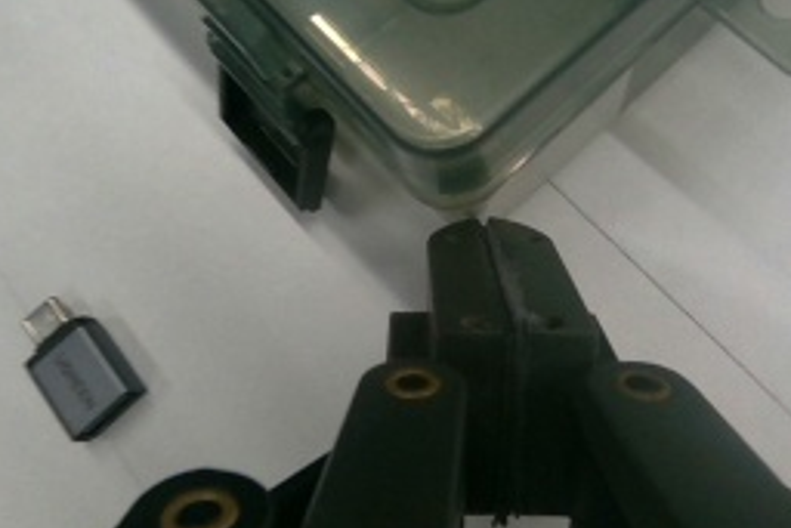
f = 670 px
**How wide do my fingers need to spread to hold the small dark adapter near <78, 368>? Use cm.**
1.5 cm

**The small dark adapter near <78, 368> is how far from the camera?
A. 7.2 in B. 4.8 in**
B

